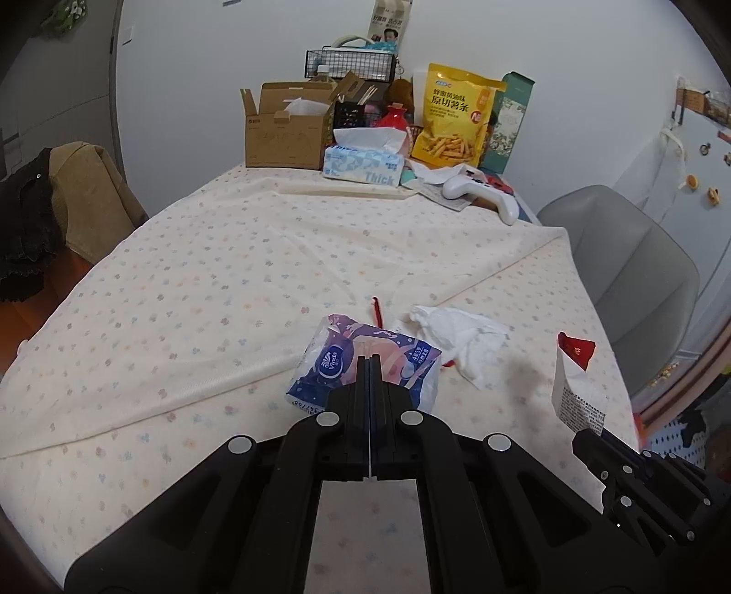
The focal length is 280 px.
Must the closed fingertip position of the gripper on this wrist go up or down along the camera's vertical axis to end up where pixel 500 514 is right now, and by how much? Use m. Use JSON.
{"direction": "down", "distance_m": 0.018}

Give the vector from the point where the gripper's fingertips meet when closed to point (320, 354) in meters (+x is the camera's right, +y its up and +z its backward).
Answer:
(-0.023, 0.002, -0.015)

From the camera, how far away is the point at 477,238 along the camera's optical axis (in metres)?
0.366

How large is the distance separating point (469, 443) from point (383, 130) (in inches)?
19.69

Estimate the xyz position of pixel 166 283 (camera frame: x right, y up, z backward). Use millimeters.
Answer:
(-212, 10, -246)

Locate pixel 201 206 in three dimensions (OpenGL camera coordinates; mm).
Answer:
(-252, 133, -365)

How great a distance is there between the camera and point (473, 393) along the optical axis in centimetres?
20.9

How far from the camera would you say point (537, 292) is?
328 mm

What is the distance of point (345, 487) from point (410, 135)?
2.104 ft

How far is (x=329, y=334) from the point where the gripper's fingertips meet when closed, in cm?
3.2

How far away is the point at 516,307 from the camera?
0.298 m

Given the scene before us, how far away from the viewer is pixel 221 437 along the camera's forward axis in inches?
6.10

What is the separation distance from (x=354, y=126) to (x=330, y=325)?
73.1 cm

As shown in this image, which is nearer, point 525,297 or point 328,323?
point 328,323

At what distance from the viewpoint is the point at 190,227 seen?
324 mm

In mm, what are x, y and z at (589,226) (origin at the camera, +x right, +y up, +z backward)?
(542, 160, -508)

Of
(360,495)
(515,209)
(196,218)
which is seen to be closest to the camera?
(360,495)

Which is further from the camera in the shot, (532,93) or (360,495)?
(532,93)

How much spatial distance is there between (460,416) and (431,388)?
0.080 meters

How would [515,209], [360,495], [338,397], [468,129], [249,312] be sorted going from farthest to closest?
[468,129] → [515,209] → [249,312] → [360,495] → [338,397]

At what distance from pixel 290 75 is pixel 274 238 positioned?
2.636 ft

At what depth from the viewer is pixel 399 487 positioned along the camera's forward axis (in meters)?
0.150

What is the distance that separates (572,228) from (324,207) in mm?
574

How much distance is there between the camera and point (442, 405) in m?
0.199

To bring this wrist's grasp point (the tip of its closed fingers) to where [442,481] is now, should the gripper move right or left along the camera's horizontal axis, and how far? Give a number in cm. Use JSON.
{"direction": "right", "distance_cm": 1.8}

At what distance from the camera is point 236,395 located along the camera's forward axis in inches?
7.11

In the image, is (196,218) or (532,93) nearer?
(196,218)
